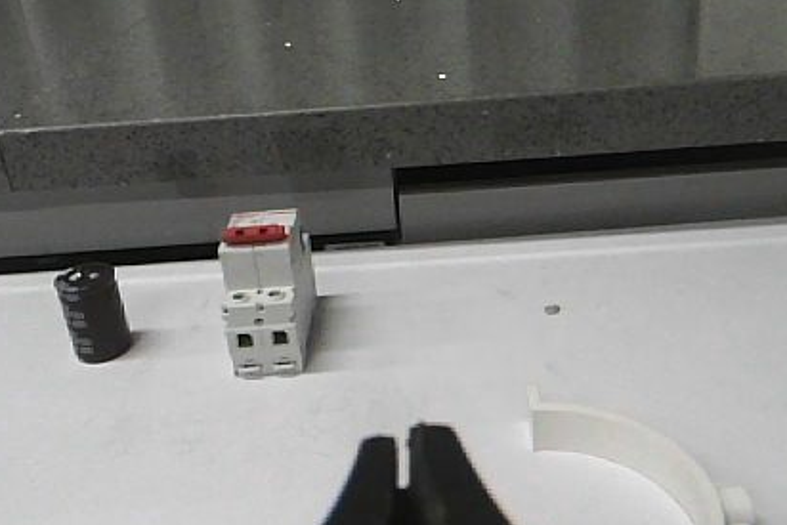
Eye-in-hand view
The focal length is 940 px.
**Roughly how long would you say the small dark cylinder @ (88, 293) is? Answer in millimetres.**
roughly 51 millimetres

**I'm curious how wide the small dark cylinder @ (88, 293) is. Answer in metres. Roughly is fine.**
roughly 0.03 metres

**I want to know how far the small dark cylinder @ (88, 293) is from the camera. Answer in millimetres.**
roughly 481 millimetres

